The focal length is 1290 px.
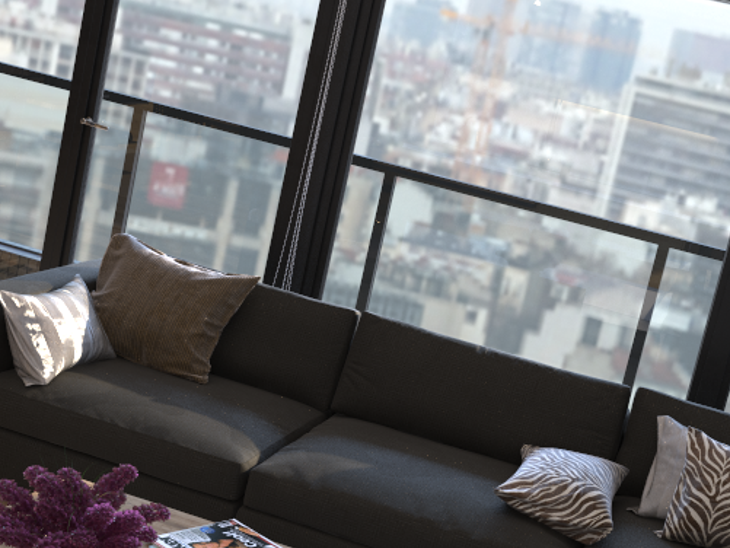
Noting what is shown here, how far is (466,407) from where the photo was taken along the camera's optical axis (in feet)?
13.9

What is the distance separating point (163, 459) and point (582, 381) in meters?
1.36

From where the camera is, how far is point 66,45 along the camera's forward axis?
17.1 feet

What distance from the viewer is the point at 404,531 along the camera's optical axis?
142 inches

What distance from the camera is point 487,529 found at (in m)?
3.60

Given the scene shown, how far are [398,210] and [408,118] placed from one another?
1.13 ft

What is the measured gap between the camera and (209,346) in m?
4.38

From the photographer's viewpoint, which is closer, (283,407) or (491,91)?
(283,407)

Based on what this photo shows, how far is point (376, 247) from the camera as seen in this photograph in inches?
194

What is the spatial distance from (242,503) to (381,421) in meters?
0.66

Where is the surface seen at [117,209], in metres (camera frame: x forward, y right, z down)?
(5.24, -0.98, -0.26)

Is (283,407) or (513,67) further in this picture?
(513,67)

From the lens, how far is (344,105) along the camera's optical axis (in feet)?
15.9

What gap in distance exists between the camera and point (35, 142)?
5.30 metres

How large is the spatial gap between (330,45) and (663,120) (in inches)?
49.6

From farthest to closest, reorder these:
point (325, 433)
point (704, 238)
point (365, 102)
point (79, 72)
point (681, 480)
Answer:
1. point (79, 72)
2. point (365, 102)
3. point (704, 238)
4. point (325, 433)
5. point (681, 480)

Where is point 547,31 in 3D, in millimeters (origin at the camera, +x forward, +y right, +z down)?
(4619, 656, -874)

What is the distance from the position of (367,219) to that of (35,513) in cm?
245

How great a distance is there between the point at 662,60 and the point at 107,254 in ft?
6.75

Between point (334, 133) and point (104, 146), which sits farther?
point (104, 146)

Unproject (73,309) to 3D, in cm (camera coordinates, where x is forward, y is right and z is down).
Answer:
(417, -92, 11)

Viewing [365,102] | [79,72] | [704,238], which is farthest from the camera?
[79,72]

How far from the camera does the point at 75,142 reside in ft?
17.1
